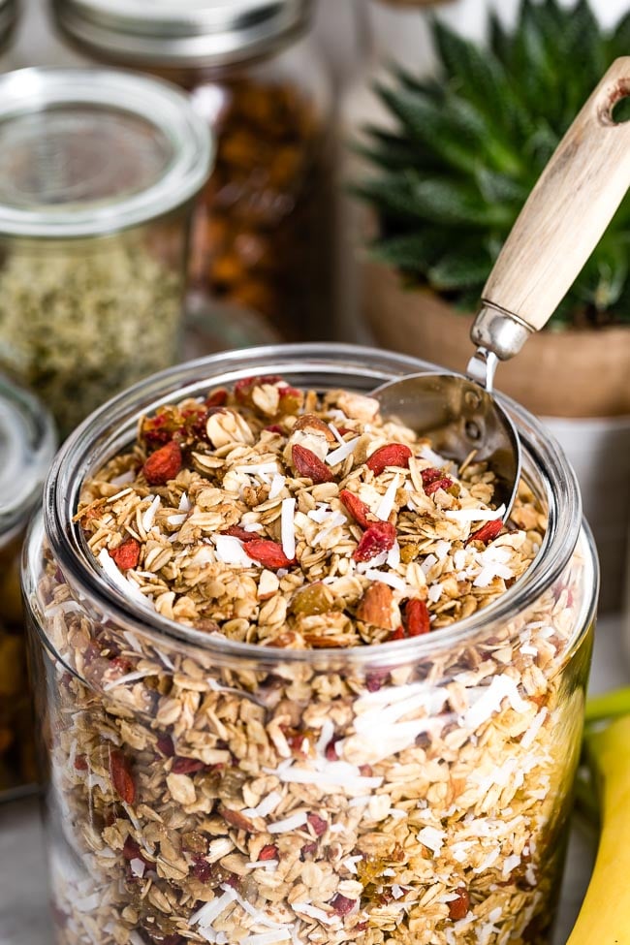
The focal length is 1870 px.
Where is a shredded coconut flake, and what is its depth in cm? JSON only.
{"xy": [288, 528], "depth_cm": 36.7}
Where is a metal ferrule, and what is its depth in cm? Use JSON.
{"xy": [499, 330], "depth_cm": 39.5}
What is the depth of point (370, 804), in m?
0.35
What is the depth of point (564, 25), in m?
0.52
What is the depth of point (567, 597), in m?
0.38
